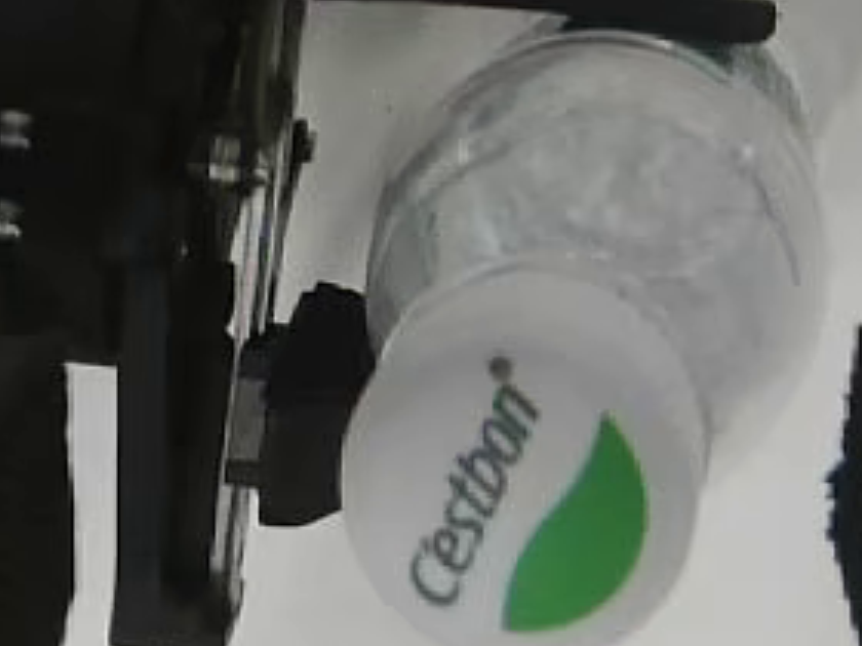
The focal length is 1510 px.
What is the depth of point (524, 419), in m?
0.126
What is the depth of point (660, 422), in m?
0.125
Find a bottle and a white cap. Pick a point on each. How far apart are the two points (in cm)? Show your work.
Bottle: at (595, 281), depth: about 13.1 cm
White cap: at (524, 447), depth: about 12.6 cm
Difference in the image plane: about 1.5 cm
Depth difference = 13.1 - 12.6 = 0.5 cm
Straight-line distance = sqrt(difference in the image plane^2 + depth difference^2) = sqrt(1.5^2 + 0.5^2) = 1.6 cm
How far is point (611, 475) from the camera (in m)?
0.125
